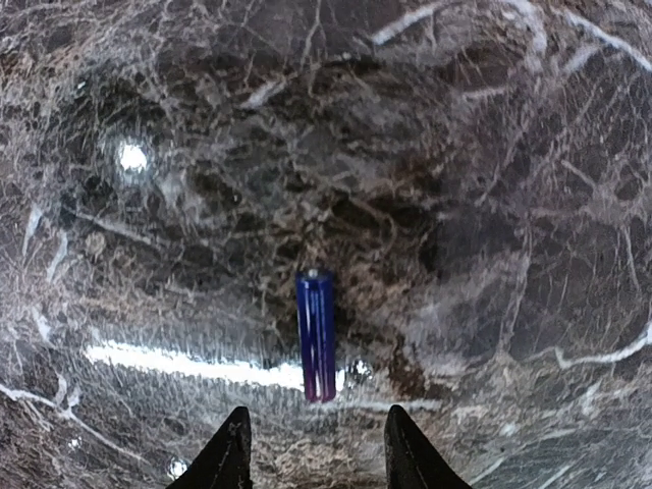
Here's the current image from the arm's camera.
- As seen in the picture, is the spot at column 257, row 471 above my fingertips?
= no
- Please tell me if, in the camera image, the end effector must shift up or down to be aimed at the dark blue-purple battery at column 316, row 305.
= up
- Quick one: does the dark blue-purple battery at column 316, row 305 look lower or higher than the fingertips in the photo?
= higher
